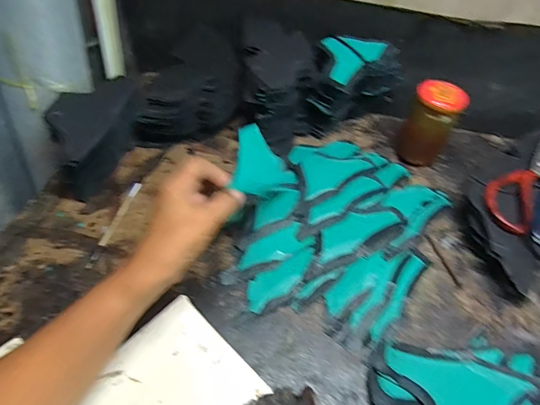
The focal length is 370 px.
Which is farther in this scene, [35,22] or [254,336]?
[35,22]

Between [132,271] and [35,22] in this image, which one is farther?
[35,22]

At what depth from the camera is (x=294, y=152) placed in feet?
1.79

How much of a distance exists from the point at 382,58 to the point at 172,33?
35.3 centimetres

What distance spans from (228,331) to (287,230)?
0.14 meters

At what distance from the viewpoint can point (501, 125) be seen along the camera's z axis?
2.028 ft

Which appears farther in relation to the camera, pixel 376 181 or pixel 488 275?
pixel 376 181

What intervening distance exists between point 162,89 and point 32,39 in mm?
165

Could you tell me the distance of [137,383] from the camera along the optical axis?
0.33 metres

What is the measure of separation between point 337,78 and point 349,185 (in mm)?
145

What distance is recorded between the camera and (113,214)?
464 mm

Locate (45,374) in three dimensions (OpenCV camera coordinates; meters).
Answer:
(-0.154, 0.118, 0.251)

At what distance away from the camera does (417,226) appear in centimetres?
46.3

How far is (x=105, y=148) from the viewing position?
471 mm

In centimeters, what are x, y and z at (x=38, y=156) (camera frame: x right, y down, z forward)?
(-33.9, -6.7, 53.7)

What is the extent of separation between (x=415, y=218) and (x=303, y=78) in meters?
0.24

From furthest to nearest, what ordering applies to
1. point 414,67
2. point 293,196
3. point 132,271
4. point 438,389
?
point 414,67
point 293,196
point 438,389
point 132,271

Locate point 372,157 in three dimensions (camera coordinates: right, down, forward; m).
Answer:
(0.152, -0.067, 0.543)

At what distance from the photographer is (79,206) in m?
0.48

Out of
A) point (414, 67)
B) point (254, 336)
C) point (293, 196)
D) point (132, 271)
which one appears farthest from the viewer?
point (414, 67)

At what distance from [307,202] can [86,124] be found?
28.6 cm

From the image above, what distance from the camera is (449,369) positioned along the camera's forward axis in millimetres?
338

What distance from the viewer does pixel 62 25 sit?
477 millimetres
